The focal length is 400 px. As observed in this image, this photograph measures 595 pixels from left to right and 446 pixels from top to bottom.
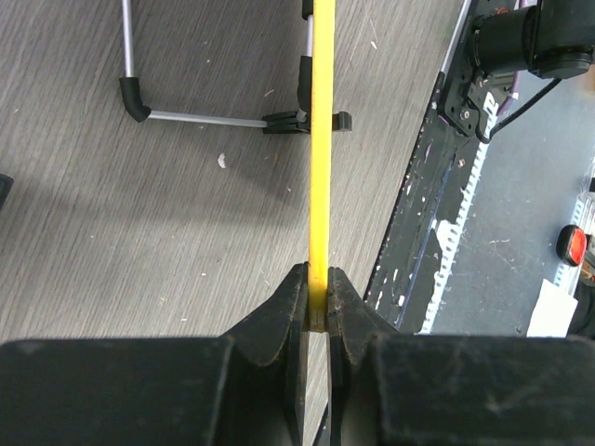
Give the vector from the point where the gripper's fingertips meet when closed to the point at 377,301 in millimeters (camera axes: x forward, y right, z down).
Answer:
(267, 78, 63)

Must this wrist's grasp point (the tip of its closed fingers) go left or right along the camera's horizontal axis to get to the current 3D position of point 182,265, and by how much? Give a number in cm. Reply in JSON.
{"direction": "left", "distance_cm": 8.7}

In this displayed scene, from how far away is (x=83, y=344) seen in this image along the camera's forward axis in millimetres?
35

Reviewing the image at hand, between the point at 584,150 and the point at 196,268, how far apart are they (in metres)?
0.734

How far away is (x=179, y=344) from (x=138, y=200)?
24.8 centimetres

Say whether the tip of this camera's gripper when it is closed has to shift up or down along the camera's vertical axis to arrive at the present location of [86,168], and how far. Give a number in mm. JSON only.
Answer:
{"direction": "up", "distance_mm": 51}

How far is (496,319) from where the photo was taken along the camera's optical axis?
0.577 metres

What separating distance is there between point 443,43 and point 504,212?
0.834 ft

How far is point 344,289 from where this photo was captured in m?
0.115

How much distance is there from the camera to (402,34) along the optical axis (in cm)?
38.4

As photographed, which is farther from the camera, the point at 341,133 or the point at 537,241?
the point at 537,241

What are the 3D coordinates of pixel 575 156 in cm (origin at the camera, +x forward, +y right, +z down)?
(67.4, 49.1, -11.7)

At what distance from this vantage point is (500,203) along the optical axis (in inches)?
21.09

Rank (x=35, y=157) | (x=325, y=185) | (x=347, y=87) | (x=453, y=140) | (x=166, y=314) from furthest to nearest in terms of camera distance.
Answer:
(x=453, y=140) > (x=347, y=87) > (x=166, y=314) > (x=35, y=157) > (x=325, y=185)

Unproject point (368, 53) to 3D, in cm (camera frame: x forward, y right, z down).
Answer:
(36.1, 6.5, -15.4)

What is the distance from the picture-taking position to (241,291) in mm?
318

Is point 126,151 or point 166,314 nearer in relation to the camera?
point 126,151

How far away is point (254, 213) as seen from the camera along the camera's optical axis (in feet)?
1.033

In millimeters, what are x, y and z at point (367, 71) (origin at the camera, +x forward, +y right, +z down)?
(364, 65, -139)

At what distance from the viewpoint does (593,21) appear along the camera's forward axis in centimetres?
33.2

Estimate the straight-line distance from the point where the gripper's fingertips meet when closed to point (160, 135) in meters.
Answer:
0.168

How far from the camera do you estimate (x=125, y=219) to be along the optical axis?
0.261 metres

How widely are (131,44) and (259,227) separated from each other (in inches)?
5.91

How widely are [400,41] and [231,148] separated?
0.211 metres

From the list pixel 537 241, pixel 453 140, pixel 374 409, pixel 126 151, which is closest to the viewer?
pixel 374 409
